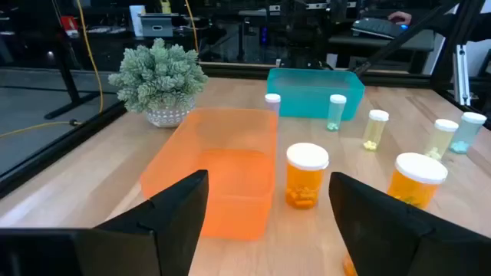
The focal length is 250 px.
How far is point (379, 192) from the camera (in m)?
0.081
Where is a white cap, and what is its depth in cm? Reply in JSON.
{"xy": [308, 156], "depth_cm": 26.3}
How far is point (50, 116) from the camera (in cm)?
251.2
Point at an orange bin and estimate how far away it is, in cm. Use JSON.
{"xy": [222, 141], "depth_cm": 39.4}
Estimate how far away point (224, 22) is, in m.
3.011
